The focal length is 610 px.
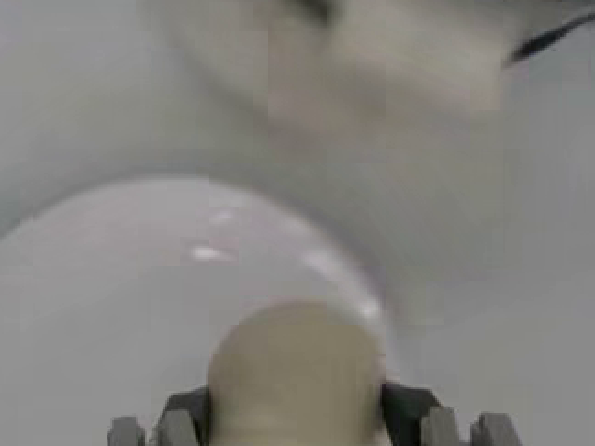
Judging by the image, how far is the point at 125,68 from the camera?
0.403 metres

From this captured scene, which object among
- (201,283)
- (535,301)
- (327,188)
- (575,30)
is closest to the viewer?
(201,283)

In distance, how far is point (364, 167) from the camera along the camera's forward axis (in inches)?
18.08

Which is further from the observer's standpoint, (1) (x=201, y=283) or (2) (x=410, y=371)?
(2) (x=410, y=371)

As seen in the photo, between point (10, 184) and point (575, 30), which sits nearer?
point (10, 184)

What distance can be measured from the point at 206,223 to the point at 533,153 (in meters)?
0.294

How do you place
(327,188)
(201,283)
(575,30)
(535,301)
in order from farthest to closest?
(575,30)
(535,301)
(327,188)
(201,283)

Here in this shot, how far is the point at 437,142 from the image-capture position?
48.7 centimetres

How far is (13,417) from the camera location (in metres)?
0.341

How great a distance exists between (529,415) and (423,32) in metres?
0.360

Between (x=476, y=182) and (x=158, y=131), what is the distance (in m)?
0.255

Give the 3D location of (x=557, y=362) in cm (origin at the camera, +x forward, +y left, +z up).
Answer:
(50.4, -21.6, -11.6)

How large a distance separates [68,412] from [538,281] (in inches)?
14.85

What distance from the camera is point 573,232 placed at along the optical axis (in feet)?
1.726

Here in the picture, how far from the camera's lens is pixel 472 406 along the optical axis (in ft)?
1.536

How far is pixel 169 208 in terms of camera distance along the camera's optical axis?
380mm

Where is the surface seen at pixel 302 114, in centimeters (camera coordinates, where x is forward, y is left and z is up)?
(41.6, -0.2, 7.3)

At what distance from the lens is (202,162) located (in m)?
0.414

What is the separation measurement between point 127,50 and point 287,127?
0.395 ft

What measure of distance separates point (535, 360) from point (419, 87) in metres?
0.326

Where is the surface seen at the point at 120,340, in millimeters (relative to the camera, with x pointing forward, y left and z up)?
(373, 112, -74)

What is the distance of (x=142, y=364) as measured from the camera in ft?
1.235

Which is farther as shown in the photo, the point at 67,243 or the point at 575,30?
the point at 575,30
